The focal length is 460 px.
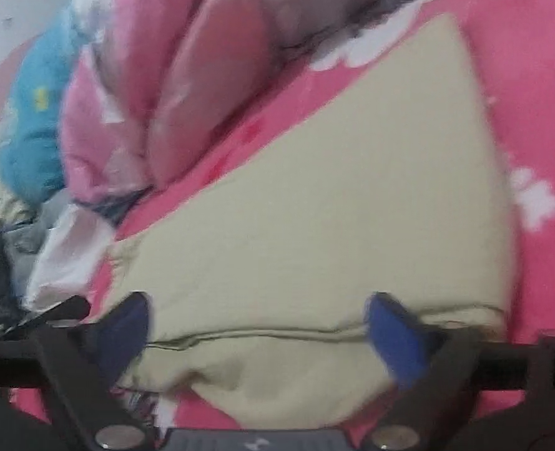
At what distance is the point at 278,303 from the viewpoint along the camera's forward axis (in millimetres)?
257

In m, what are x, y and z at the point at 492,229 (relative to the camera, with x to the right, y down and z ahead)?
(0.089, 0.003, 0.179)

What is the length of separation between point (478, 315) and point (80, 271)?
689 millimetres

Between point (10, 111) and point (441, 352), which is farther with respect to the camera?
point (10, 111)

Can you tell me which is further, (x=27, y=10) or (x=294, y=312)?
(x=27, y=10)

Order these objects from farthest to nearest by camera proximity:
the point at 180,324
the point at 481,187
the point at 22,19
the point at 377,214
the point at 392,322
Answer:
the point at 22,19, the point at 180,324, the point at 377,214, the point at 481,187, the point at 392,322

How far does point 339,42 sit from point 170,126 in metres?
0.267

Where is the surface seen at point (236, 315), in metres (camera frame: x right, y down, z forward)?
(-0.024, 0.054, 0.276)

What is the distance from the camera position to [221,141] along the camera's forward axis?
0.653 meters

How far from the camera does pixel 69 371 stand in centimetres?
7.5

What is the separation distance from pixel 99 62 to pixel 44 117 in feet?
1.208

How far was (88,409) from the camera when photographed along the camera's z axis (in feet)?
0.204

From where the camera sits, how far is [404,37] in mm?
399

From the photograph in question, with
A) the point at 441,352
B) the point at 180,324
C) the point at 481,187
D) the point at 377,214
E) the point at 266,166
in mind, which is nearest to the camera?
the point at 441,352

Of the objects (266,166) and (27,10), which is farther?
(27,10)

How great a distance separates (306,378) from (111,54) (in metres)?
0.527

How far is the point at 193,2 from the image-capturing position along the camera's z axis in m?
0.539

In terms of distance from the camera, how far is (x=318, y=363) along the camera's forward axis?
0.220 metres

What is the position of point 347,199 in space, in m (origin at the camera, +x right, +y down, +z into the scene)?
(0.042, -0.015, 0.280)

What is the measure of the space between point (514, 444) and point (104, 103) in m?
0.676

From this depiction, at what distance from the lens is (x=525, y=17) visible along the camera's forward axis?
0.870 feet

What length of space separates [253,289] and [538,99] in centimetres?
20.2

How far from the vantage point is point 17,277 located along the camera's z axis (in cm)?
88.7
